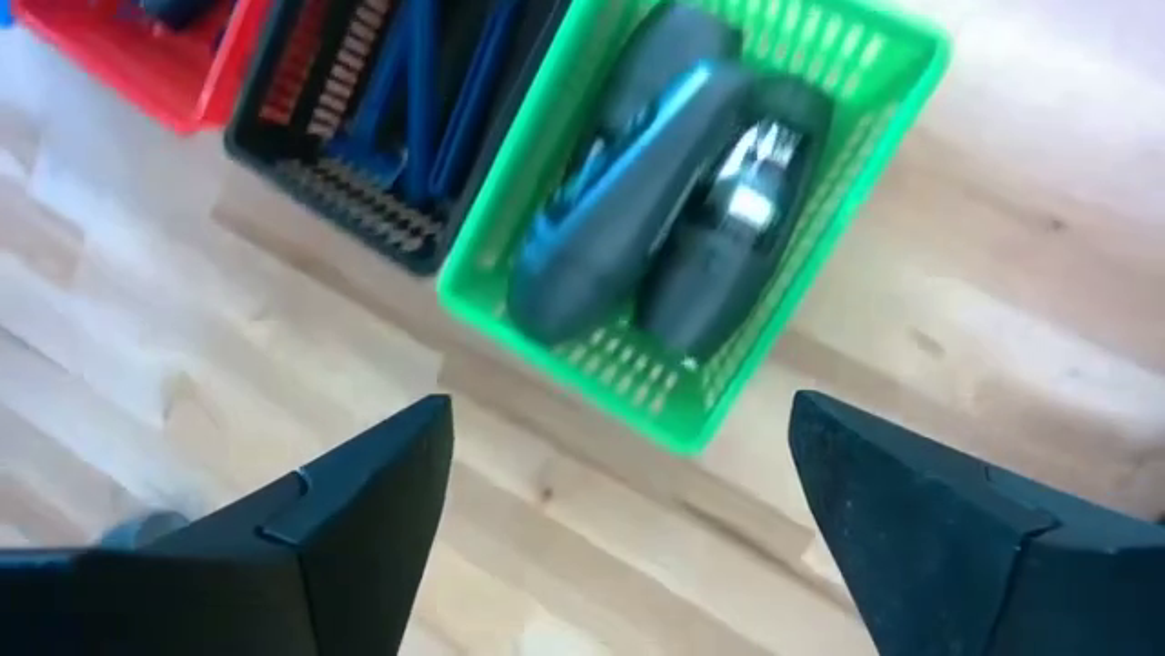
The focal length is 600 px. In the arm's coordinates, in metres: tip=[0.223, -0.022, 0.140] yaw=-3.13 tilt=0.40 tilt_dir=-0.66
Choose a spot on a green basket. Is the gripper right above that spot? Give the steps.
Green basket: pixel (860, 48)
Spot straight below the gripper: (707, 343)
Error right in the image ≈ 0.047 m
Error up in the image ≈ 0.099 m
Image right, in the arm's axes = (cos(yaw), sin(yaw)) = (cos(-3.13), sin(-3.13)) = (-1.000, -0.012)
Image up, in the arm's axes = (-sin(yaw), cos(yaw)) = (0.012, -1.000)
Move = error right × image right + error up × image up = 0.047 × (-1.000, -0.012) + 0.099 × (0.012, -1.000) = (-0.046, -0.100) m
New position = tip + move = (0.223, -0.022) + (-0.046, -0.100) = (0.177, -0.122) m
Length of the move = √((-0.046)² + (-0.100)²) = 0.110 m
Lined up (within 0.02 m)? 0.110 ≥ 0.02, so no
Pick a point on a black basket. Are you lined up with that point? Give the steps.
Black basket: pixel (301, 92)
Spot straight below the gripper: (707, 343)
Error right in the image ≈ -0.174 m
Error up in the image ≈ 0.102 m
Image right, in the arm's axes = (cos(yaw), sin(yaw)) = (cos(-3.13), sin(-3.13)) = (-1.000, -0.012)
Image up, in the arm's axes = (-sin(yaw), cos(yaw)) = (0.012, -1.000)
Move = error right × image right + error up × image up = -0.174 × (-1.000, -0.012) + 0.102 × (0.012, -1.000) = (0.175, -0.100) m
New position = tip + move = (0.223, -0.022) + (0.175, -0.100) = (0.398, -0.122) m
Length of the move = √(0.175² + (-0.100)²) = 0.202 m
Lined up (within 0.02 m)? 0.202 ≥ 0.02, so no
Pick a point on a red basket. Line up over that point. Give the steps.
Red basket: pixel (175, 71)
Spot straight below the gripper: (707, 343)
Error right in the image ≈ -0.253 m
Error up in the image ≈ 0.120 m
Image right, in the arm's axes = (cos(yaw), sin(yaw)) = (cos(-3.13), sin(-3.13)) = (-1.000, -0.012)
Image up, in the arm's axes = (-sin(yaw), cos(yaw)) = (0.012, -1.000)
Move = error right × image right + error up × image up = -0.253 × (-1.000, -0.012) + 0.120 × (0.012, -1.000) = (0.254, -0.117) m
New position = tip + move = (0.223, -0.022) + (0.254, -0.117) = (0.477, -0.139) m
Length of the move = √(0.254² + (-0.117)²) = 0.280 m
Lined up to begin with (within 0.02 m)? 0.280 ≥ 0.02, so no
